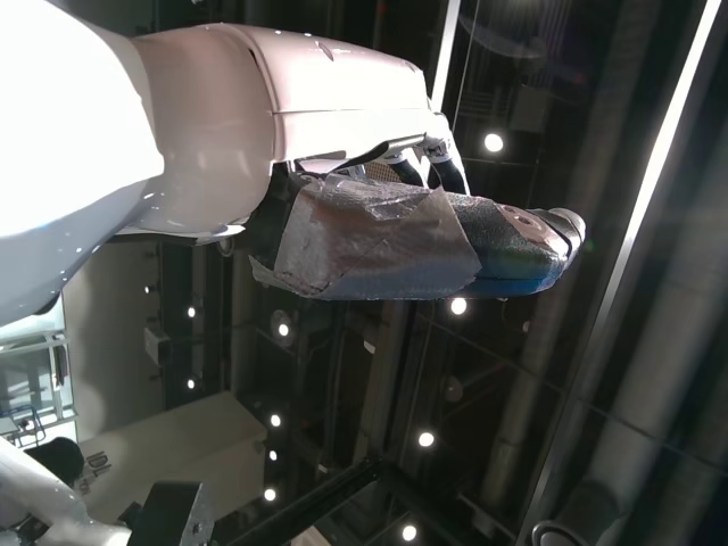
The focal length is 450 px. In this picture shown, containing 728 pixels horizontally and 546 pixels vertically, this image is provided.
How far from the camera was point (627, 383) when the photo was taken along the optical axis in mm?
2360

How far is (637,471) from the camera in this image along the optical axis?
2.42 m

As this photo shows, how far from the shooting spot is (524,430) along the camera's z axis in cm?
281.9

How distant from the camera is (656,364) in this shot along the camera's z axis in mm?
2244

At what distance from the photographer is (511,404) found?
2.86 metres

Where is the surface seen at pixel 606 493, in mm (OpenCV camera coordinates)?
(1328, 1263, 2560)

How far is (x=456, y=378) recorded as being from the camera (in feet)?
10.14

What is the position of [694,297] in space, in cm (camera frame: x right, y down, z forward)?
(147.4, 11.2, 206.1)

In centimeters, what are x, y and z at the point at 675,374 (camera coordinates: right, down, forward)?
(147.3, 50.0, 219.3)

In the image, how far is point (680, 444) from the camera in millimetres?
2241

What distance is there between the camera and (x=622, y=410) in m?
2.41

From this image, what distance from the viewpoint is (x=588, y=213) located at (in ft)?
7.71
